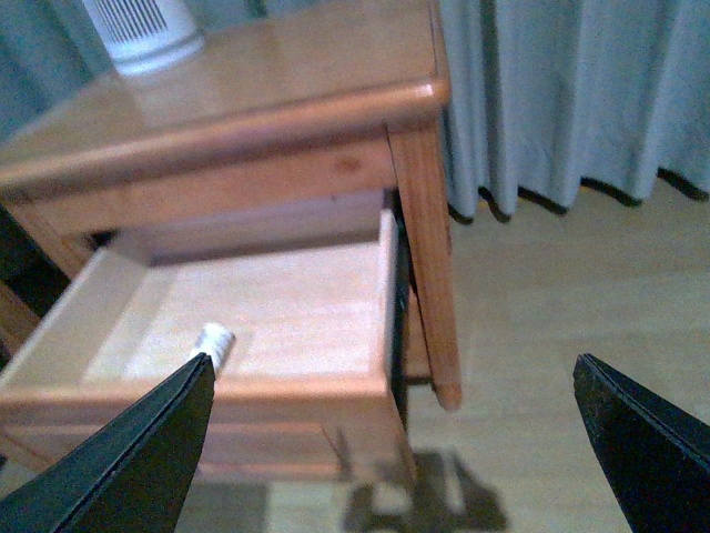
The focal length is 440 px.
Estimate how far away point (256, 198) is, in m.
0.43
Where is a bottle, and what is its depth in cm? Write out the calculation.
Pixel: (213, 341)
Edges: (196, 339), (229, 355)
Size in the image = sqrt((229 - 196)^2 + (355 - 339)^2) = 37 px
True size ≈ 3.6 cm
Depth = focal length * true size / size in the image = 440 * 3.6 / 37 = 42.8 cm
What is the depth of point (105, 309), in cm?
51.6
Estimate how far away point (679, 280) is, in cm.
75.8
